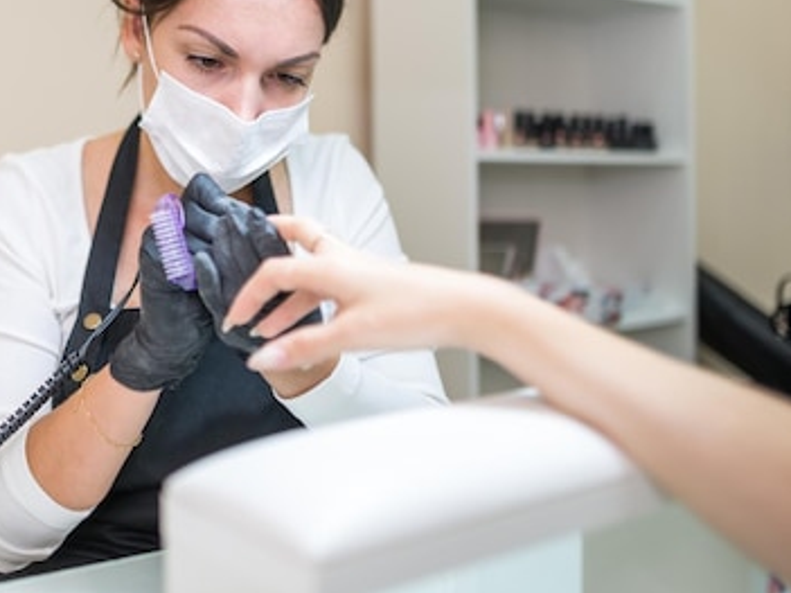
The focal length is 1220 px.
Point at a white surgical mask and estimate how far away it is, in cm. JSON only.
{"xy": [215, 131], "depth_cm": 95.1}
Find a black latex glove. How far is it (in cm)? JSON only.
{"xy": [230, 253], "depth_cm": 74.8}
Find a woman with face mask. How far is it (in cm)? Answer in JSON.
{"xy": [104, 251], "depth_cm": 98.8}
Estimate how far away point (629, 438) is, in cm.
56.4
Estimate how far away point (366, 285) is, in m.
0.648
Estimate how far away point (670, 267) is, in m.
1.908
